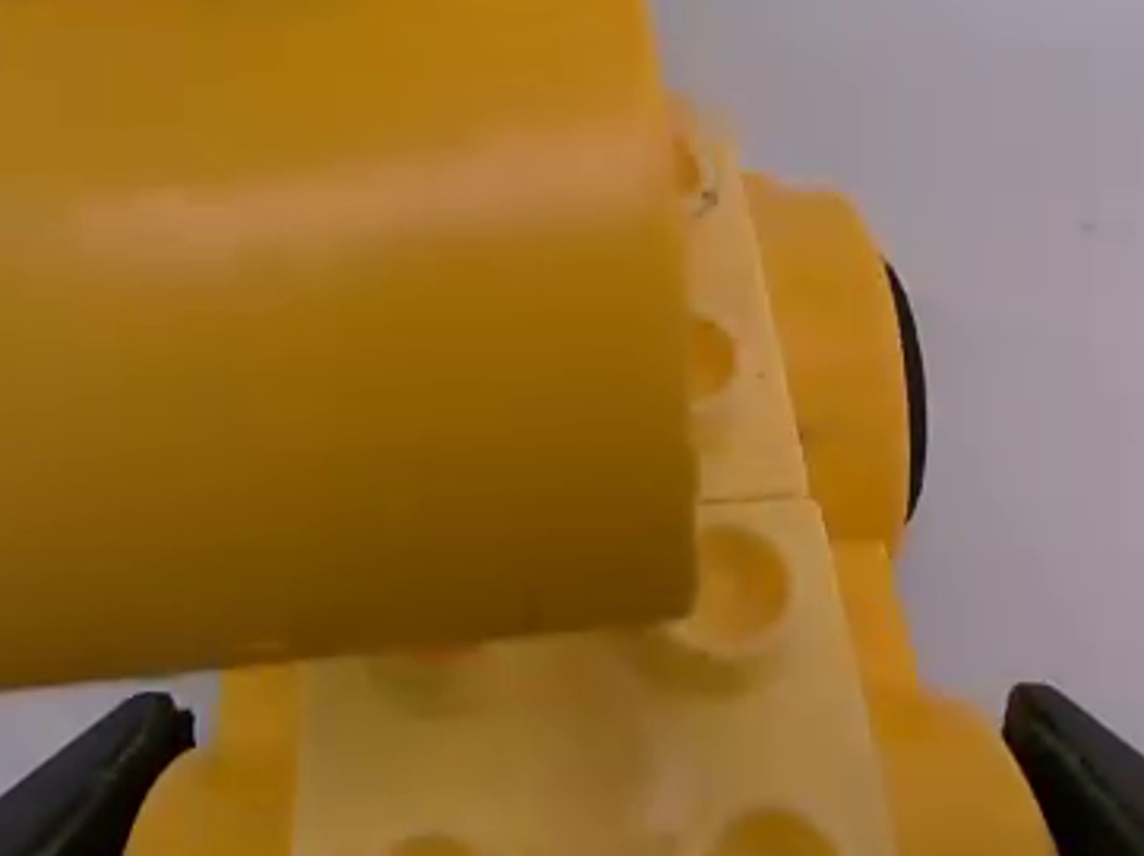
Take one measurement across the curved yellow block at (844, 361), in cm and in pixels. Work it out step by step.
Actual size ≈ 2.8 cm
Opposite edges: (807, 191), (884, 542)
Size in the image = √((884 − 807)² + (542 − 191)²) = 359 px
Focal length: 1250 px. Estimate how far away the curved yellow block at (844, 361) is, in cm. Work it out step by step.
Depth = focal length × actual size ÷ size in the image = 1250 × 2.8 ÷ 359 = 9.7 cm
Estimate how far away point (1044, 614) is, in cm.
11.6
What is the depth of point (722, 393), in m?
0.081
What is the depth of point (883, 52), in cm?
16.8
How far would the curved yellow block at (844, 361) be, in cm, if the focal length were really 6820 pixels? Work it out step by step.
Depth = focal length × actual size ÷ size in the image = 6820 × 2.8 ÷ 359 = 53.2 cm
